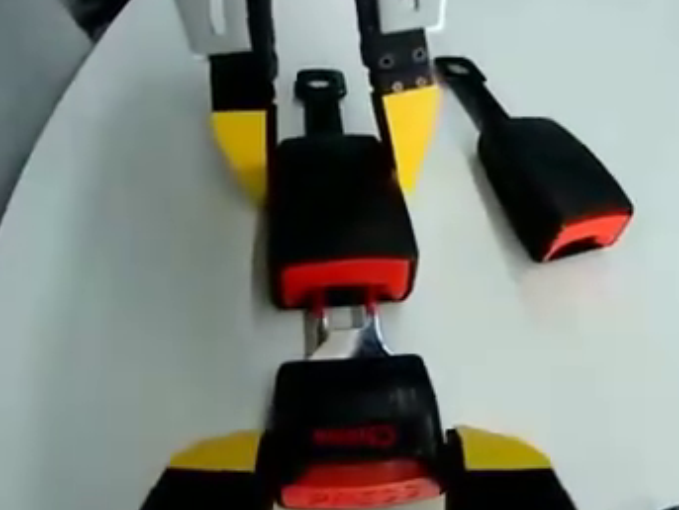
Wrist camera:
(1) Report the depth value at the point at (484, 188). A rough figure will do.
Solution: 0.19 m or so.
(2) How far is the point at (557, 424) from me, looking through this camera? A rough figure will do.
Solution: 0.13 m from the camera.
(3) Give me the depth of the point at (485, 275). A rough figure will do.
Solution: It's about 0.17 m away.
